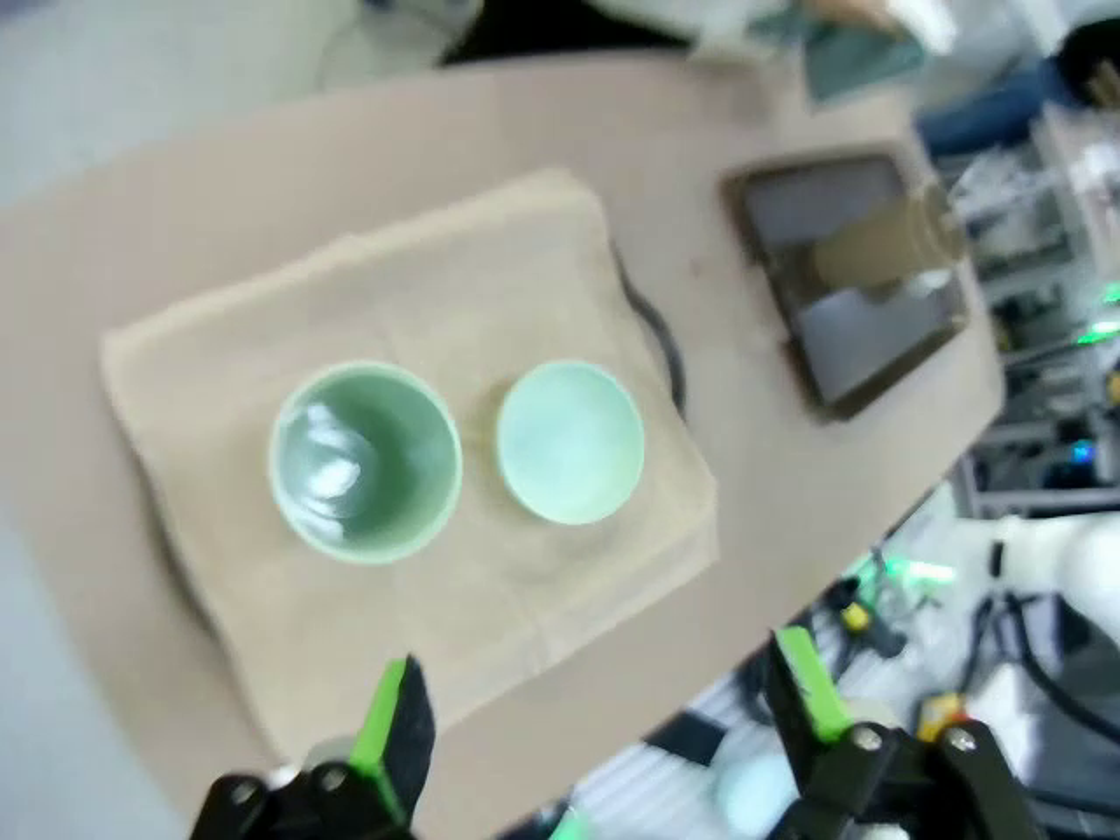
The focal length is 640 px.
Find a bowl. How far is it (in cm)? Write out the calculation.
Position in the image: (569, 424)
Edge pixels: (570, 361), (570, 524)
Span in pixels = 524 − 361 = 163 px
True span ≈ 11.3 cm
Distance = focal length × true span ÷ span in pixels = 640 × 11.3 ÷ 163 = 44.4 cm
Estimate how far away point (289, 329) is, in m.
0.404
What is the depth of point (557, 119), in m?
0.525
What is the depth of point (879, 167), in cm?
74.9
